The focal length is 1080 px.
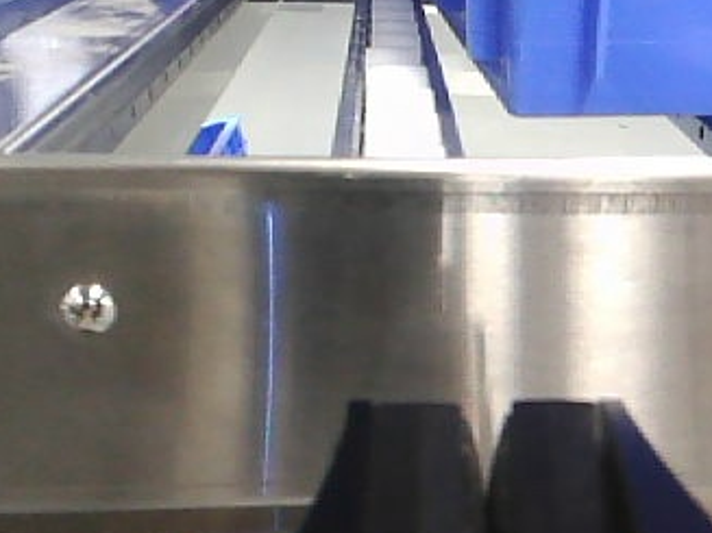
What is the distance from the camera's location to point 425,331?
20.1 cm

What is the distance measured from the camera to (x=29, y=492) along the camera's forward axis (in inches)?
8.24

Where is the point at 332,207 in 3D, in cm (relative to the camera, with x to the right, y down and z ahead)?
(-0.4, -1.1, 19.4)

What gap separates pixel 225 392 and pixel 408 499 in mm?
112

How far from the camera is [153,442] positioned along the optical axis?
0.204 metres

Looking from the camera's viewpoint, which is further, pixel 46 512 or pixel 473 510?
pixel 46 512

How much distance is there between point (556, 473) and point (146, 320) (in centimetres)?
11.4

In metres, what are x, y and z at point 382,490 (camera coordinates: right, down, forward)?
(0.002, 0.019, 0.094)

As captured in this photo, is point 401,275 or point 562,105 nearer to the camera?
point 401,275

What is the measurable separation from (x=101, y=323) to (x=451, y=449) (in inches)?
4.37

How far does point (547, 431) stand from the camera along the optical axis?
10.3cm

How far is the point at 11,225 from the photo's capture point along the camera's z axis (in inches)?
7.60

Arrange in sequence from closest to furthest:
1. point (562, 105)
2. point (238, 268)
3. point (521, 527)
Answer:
point (521, 527) → point (238, 268) → point (562, 105)

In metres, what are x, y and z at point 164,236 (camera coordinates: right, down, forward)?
(-0.033, -0.006, 0.194)

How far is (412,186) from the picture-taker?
0.194 metres

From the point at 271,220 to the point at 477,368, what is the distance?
4.8cm

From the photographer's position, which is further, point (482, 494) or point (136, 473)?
point (136, 473)

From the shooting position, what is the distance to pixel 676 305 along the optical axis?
202 millimetres

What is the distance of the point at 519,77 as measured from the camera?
312mm

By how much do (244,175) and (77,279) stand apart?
3.4cm

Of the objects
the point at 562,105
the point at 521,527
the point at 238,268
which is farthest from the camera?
the point at 562,105

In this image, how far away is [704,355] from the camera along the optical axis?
204mm
